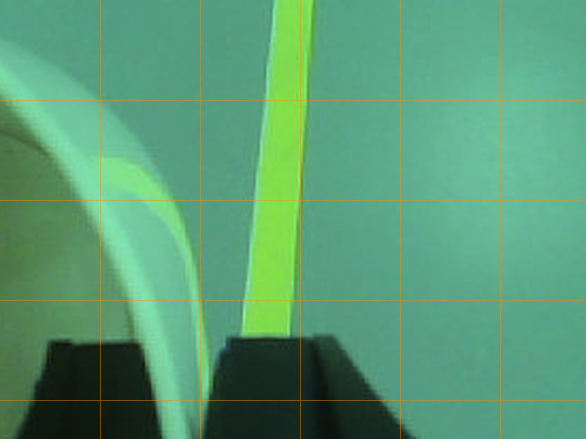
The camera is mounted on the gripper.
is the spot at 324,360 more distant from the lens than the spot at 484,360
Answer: no
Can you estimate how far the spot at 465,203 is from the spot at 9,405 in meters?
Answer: Roughly 1.11 meters.
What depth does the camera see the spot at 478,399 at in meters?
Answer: I'd estimate 1.20 meters.
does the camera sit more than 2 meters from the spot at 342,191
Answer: no
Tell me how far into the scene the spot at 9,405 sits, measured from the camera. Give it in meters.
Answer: Its depth is about 0.20 meters.
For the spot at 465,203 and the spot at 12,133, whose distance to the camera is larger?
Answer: The spot at 465,203 is the farther one.
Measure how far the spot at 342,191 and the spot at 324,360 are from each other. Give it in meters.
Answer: They're about 1.15 meters apart.
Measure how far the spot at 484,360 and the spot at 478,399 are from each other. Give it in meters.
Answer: About 0.04 meters.
